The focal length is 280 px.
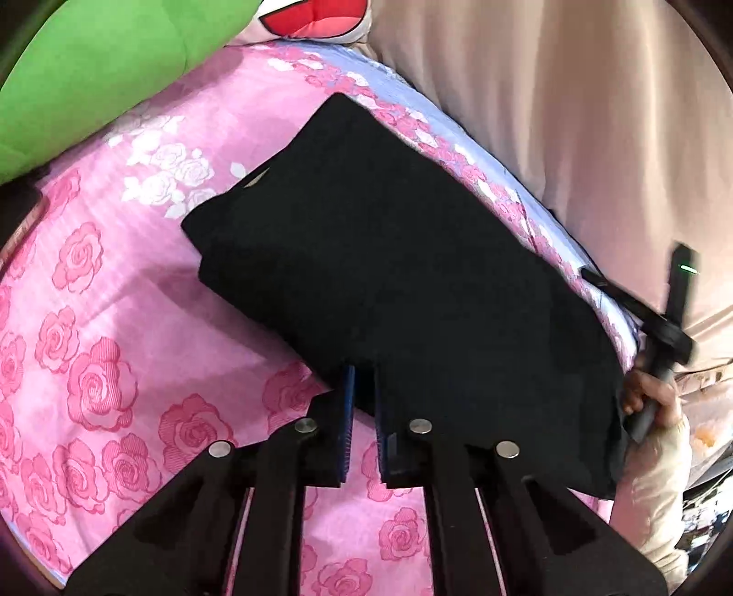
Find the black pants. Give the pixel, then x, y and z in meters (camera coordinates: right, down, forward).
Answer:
[403,275], at (0.023, -0.012, 0.161)

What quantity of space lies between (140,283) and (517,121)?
20.54 inches

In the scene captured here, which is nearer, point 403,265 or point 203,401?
point 203,401

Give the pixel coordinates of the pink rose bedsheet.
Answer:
[106,349]

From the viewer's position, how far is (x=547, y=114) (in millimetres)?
307

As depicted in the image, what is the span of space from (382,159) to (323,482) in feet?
0.612

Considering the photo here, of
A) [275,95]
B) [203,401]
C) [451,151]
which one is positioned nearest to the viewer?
[203,401]

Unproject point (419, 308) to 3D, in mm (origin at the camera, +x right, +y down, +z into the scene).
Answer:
(32, 7, 158)

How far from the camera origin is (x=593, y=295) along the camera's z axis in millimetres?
439

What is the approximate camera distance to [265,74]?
225mm

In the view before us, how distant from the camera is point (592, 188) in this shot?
339mm

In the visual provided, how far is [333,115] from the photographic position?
16.9cm

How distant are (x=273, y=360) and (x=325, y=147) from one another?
0.131 m

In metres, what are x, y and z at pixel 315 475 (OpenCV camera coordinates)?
(-0.013, 0.047, 0.063)

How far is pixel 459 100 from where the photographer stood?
0.383m

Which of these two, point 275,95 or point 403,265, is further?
point 275,95

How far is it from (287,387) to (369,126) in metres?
0.182

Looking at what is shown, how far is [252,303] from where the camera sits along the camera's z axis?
12.3 centimetres

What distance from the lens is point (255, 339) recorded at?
4.77 inches
